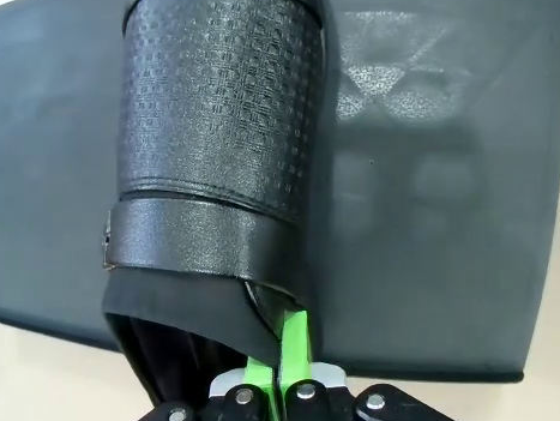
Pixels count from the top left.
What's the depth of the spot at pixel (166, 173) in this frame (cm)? It's about 12.2 cm away.
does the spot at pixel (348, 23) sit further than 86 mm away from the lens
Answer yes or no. yes
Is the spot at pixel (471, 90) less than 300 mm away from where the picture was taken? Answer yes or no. yes
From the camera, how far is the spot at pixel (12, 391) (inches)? Depth: 15.1 in.
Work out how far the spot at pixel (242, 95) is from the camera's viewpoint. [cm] Somewhere near 12.7 cm.
